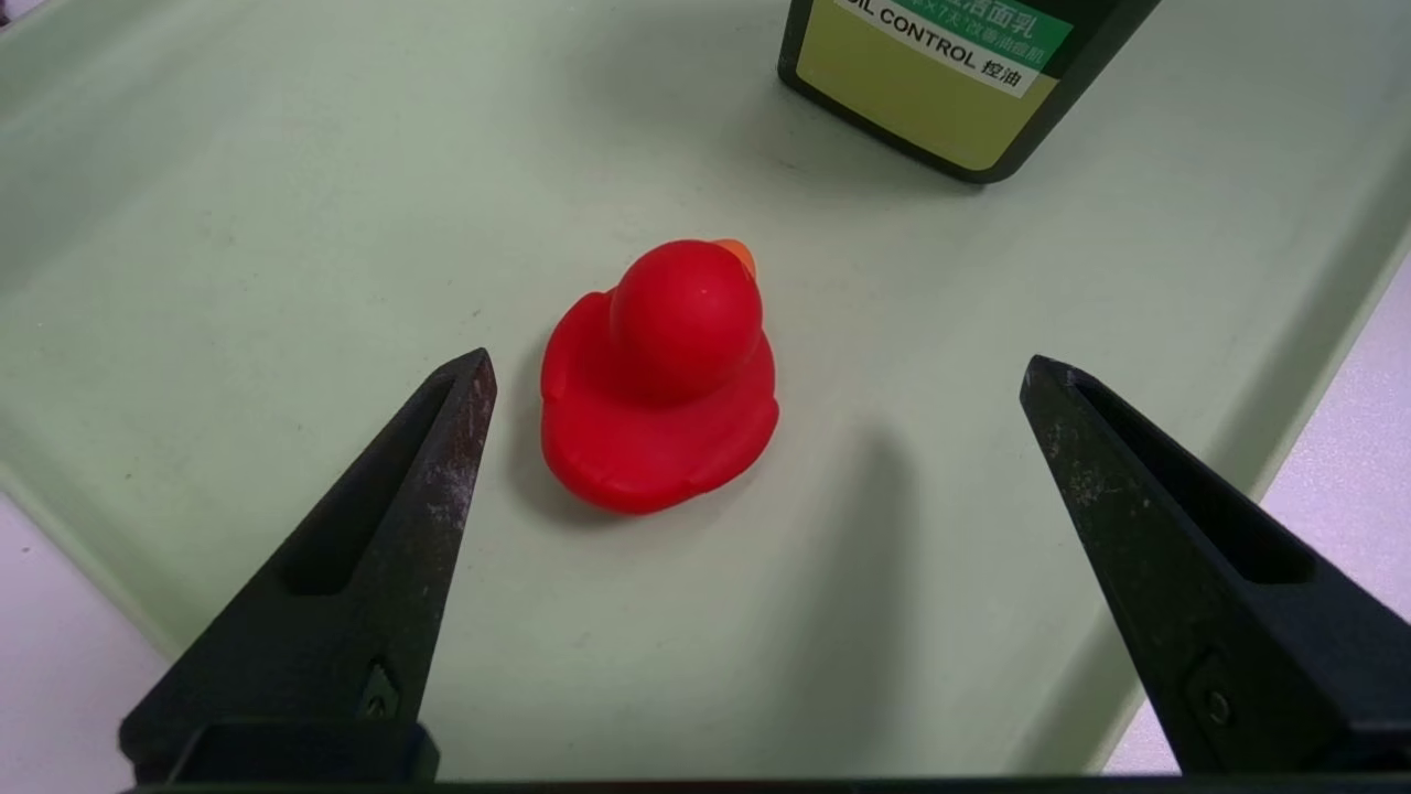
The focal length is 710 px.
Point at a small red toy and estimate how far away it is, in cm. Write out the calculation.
Pixel: (658, 360)
Edges: (630, 268), (677, 503)
Size in pixels = √((677 − 630)² + (503 − 268)²) = 240 px
Real size ≈ 4.2 cm
Depth = focal length × real size / size in pixels = 710 × 4.2 / 240 = 12.4 cm
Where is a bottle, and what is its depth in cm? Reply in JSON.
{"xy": [957, 75], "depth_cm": 14.3}
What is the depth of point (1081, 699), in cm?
13.8
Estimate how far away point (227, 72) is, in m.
0.166
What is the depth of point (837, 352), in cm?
15.7
